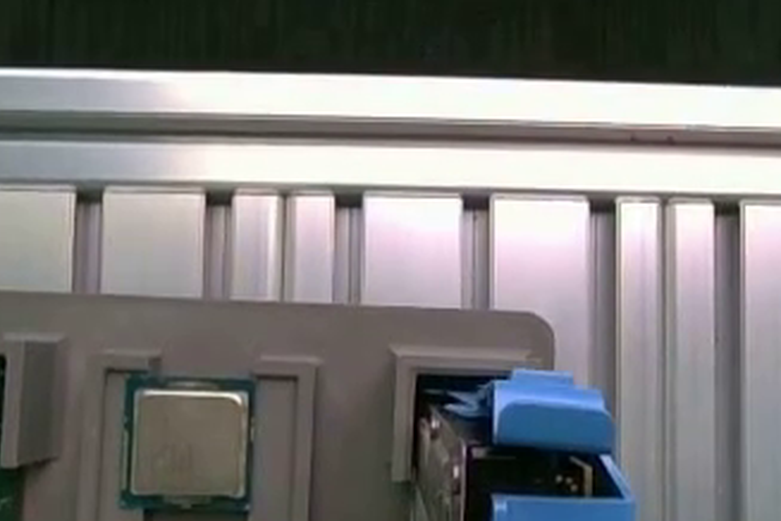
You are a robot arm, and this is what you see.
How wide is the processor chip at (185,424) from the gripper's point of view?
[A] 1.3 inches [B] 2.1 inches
A
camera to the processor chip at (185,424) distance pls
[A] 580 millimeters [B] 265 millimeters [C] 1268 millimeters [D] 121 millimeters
B
